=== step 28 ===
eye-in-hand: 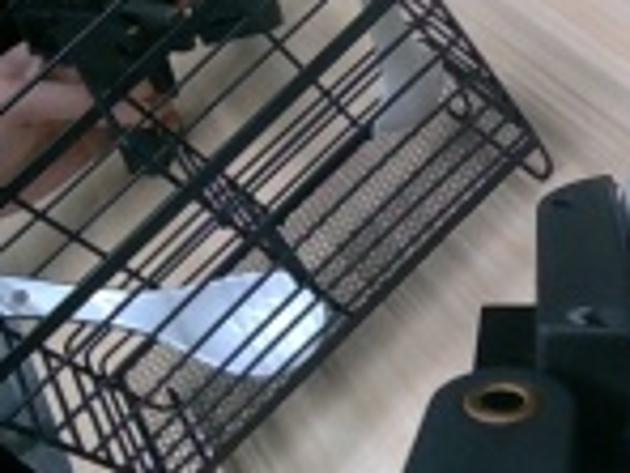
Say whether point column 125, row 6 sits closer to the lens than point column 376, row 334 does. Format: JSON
{"answer": false}

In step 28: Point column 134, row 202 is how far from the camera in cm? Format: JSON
{"answer_cm": 55.6}

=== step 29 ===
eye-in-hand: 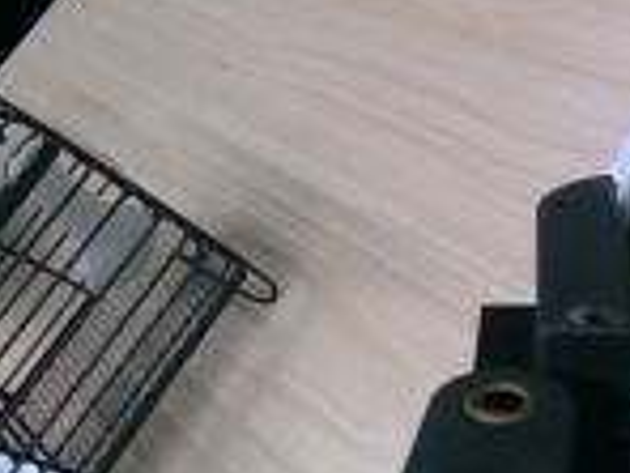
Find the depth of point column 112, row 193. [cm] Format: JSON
{"answer_cm": 54.5}

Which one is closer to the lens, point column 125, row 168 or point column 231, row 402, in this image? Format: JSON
{"answer": "point column 231, row 402"}

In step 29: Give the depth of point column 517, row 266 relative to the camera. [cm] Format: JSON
{"answer_cm": 36.2}

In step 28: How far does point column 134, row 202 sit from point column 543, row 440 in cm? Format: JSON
{"answer_cm": 50.5}

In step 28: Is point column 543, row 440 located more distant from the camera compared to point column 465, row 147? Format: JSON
{"answer": false}

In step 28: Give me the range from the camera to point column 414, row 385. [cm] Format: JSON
{"answer_cm": 38.2}

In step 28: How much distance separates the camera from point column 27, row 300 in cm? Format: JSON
{"answer_cm": 39.2}

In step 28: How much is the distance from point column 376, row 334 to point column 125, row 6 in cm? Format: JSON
{"answer_cm": 20.2}

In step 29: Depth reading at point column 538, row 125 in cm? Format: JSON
{"answer_cm": 38.7}

